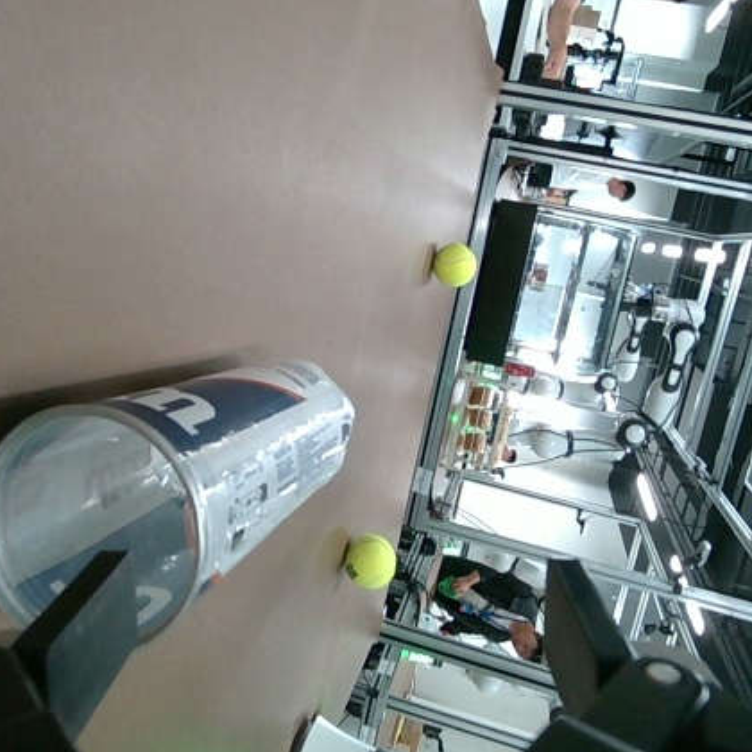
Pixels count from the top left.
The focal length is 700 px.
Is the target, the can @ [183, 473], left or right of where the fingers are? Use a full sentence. To reach the can @ [183, 473], the hand has to go left.
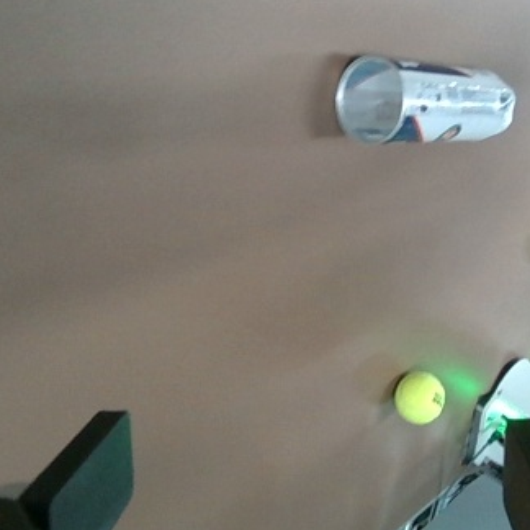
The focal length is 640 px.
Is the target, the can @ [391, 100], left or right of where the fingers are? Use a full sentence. To reach the can @ [391, 100], the hand has to go right.
